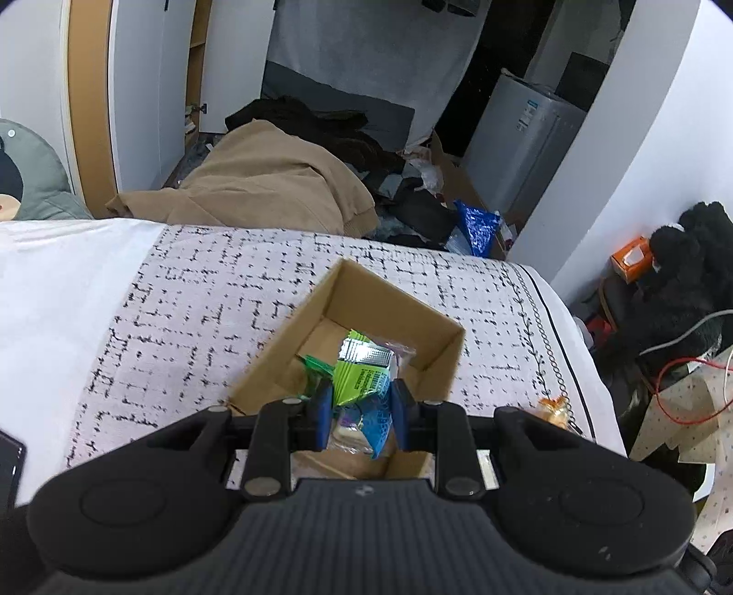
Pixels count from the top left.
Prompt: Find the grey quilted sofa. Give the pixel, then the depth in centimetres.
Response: No grey quilted sofa in view

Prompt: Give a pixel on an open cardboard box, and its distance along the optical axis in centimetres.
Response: (390, 316), 37.1 centimetres

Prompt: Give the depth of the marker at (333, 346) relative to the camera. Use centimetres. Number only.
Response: Not visible

